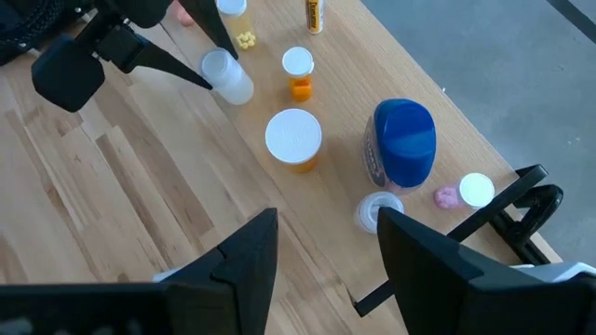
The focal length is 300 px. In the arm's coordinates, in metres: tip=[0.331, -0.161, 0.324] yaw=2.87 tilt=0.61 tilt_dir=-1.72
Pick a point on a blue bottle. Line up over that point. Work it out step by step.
Blue bottle: at (400, 134)
Spot straight below the gripper: (331, 234)
Error right in the image ≈ 0.049 m
Error up in the image ≈ 0.067 m
Image right, in the arm's axes = (cos(yaw), sin(yaw)) = (cos(2.87), sin(2.87)) = (-0.963, 0.268)
Image up, in the arm's axes = (-sin(yaw), cos(yaw)) = (-0.268, -0.963)
Move = error right · image right + error up · image up = 0.049 · (-0.963, 0.268) + 0.067 · (-0.268, -0.963) = (-0.065, -0.051) m
Target = tip + move = (0.331, -0.161) + (-0.065, -0.051) = (0.266, -0.212) m
Length of the move = √((-0.065)² + (-0.051)²) = 0.083 m
Already lined up (within 0.02 m)? 0.083 ≥ 0.02, so no
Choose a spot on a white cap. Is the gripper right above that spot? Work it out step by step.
White cap: at (292, 133)
Spot straight below the gripper: (331, 234)
Error right in the image ≈ -0.030 m
Error up in the image ≈ 0.077 m
Image right, in the arm's axes = (cos(yaw), sin(yaw)) = (cos(2.87), sin(2.87)) = (-0.963, 0.268)
Image up, in the arm's axes = (-sin(yaw), cos(yaw)) = (-0.268, -0.963)
Move = error right · image right + error up · image up = -0.030 · (-0.963, 0.268) + 0.077 · (-0.268, -0.963) = (0.008, -0.082) m
Target = tip + move = (0.331, -0.161) + (0.008, -0.082) = (0.339, -0.243) m
Length of the move = √(0.008² + (-0.082)²) = 0.082 m
Lined up (within 0.02 m)? 0.082 ≥ 0.02, so no
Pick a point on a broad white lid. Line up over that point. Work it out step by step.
Broad white lid: at (477, 187)
Spot straight below the gripper: (331, 234)
Error right in the image ≈ 0.111 m
Error up in the image ≈ 0.034 m
Image right, in the arm's axes = (cos(yaw), sin(yaw)) = (cos(2.87), sin(2.87)) = (-0.963, 0.268)
Image up, in the arm's axes = (-sin(yaw), cos(yaw)) = (-0.268, -0.963)
Move = error right · image right + error up · image up = 0.111 · (-0.963, 0.268) + 0.034 · (-0.268, -0.963) = (-0.116, -0.003) m
Target = tip + move = (0.331, -0.161) + (-0.116, -0.003) = (0.215, -0.164) m
Length of the move = √((-0.116)² + (-0.003)²) = 0.116 m
Already lined up (within 0.02 m)? 0.116 ≥ 0.02, so no
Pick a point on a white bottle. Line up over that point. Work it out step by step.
White bottle: at (222, 71)
Spot straight below the gripper: (331, 234)
Error right in the image ≈ -0.095 m
Error up in the image ≈ 0.141 m
Image right, in the arm's axes = (cos(yaw), sin(yaw)) = (cos(2.87), sin(2.87)) = (-0.963, 0.268)
Image up, in the arm's axes = (-sin(yaw), cos(yaw)) = (-0.268, -0.963)
Move = error right · image right + error up · image up = -0.095 · (-0.963, 0.268) + 0.141 · (-0.268, -0.963) = (0.054, -0.161) m
Target = tip + move = (0.331, -0.161) + (0.054, -0.161) = (0.385, -0.322) m
Length of the move = √(0.054² + (-0.161)²) = 0.170 m
Already lined up (within 0.02 m)? 0.170 ≥ 0.02, so no
